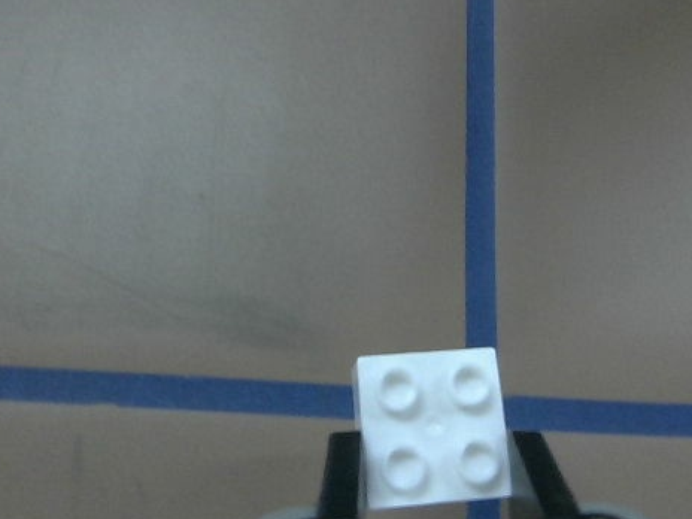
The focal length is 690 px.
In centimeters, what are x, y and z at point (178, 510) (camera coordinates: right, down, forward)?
(-4.8, 7.2, 20.5)

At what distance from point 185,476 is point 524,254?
0.408 ft

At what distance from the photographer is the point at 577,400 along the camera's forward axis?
214 millimetres

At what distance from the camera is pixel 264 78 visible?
240 millimetres

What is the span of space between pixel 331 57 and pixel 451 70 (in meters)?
0.042

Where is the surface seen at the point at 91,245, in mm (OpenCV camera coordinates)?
(-80, -5, 225)

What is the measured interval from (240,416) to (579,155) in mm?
141

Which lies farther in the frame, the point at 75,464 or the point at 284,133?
the point at 284,133

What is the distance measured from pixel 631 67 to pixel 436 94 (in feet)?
0.239

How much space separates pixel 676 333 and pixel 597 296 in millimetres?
28

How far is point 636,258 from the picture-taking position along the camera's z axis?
0.225 meters

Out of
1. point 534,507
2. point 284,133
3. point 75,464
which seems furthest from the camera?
point 284,133

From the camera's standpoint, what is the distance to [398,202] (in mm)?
229

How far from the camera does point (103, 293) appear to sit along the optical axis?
22.1 centimetres

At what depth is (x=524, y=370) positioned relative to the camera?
0.216m

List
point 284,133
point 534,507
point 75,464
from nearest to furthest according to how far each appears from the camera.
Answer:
point 534,507 → point 75,464 → point 284,133

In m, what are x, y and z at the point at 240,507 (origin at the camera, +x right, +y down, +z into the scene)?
(-0.030, 0.072, 0.206)

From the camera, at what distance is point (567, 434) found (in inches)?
8.31

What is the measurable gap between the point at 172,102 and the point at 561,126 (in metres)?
0.134

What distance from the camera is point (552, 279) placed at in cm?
22.3

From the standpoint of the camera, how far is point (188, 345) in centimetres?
21.7

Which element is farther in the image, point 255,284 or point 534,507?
point 255,284

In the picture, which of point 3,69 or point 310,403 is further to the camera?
point 3,69
